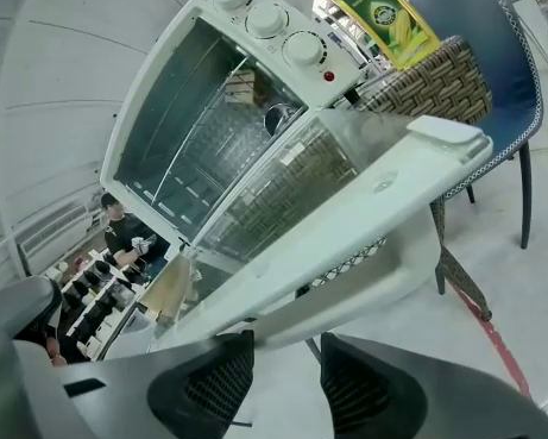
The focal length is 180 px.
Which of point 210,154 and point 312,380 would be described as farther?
point 312,380

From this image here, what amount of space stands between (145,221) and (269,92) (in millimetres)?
355

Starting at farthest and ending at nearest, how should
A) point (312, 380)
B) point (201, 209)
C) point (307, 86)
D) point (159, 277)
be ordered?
point (312, 380) > point (201, 209) > point (159, 277) > point (307, 86)

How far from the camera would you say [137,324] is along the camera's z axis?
1796 mm

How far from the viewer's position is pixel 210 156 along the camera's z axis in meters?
0.50

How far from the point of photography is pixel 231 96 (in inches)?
14.07

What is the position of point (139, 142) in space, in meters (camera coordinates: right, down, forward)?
(-0.255, -0.153, 0.293)

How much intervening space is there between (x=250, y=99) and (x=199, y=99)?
119 mm

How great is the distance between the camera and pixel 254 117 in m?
0.44

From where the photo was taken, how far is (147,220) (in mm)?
320

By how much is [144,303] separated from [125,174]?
26.0 cm

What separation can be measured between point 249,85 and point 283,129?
0.443 feet

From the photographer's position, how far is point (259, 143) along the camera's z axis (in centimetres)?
46.5

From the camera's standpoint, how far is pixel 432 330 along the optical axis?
37.7 centimetres

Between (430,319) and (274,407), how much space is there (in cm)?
81.7

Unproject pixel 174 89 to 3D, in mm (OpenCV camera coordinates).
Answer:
(-175, -230, 264)

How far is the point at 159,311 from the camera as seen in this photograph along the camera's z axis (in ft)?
0.92

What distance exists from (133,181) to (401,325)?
873 millimetres

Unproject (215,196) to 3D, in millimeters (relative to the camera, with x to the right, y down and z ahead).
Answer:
(-165, -66, 502)

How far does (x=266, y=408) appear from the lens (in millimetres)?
607

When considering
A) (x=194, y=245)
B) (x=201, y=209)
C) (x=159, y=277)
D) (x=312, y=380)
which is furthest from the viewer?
(x=312, y=380)

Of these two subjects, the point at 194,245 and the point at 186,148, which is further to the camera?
the point at 186,148

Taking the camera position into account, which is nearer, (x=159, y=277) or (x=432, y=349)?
(x=159, y=277)
